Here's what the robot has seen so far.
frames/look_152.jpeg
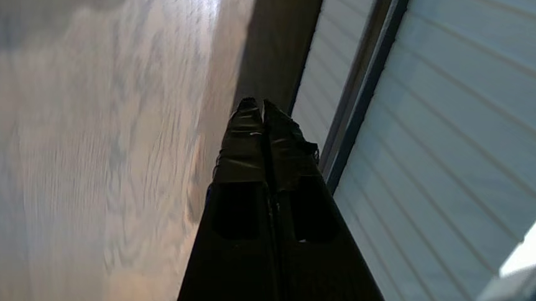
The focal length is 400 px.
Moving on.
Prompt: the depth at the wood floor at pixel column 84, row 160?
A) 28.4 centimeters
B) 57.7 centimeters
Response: B

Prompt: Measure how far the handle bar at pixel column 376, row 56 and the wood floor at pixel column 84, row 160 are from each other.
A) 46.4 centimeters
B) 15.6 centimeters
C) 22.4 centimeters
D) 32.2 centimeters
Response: A

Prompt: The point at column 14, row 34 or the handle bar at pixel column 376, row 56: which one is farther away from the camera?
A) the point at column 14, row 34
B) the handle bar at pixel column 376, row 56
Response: A

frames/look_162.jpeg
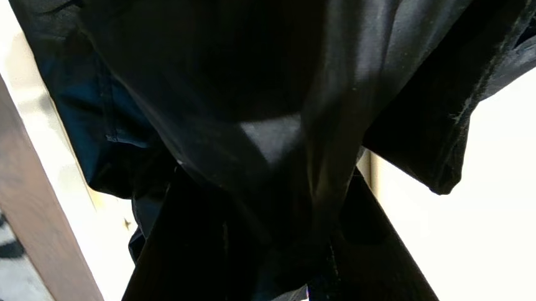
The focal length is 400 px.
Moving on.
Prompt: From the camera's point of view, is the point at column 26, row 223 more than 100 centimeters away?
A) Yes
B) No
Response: B

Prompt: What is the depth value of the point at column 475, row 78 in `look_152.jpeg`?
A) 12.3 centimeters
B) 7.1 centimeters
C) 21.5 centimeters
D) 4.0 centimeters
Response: C

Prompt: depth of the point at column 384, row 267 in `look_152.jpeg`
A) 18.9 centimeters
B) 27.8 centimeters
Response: B

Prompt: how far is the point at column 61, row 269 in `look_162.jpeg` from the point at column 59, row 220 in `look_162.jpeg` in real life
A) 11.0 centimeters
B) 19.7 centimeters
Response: A

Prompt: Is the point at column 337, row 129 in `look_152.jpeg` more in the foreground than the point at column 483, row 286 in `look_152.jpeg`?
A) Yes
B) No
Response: B

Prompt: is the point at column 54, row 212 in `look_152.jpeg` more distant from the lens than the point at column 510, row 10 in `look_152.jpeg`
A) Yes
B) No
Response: A

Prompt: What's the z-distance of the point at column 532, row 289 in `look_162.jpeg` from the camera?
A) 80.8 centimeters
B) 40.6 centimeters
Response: B

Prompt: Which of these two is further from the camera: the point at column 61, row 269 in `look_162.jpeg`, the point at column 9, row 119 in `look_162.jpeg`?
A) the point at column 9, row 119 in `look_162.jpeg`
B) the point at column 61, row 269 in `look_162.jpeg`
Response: B

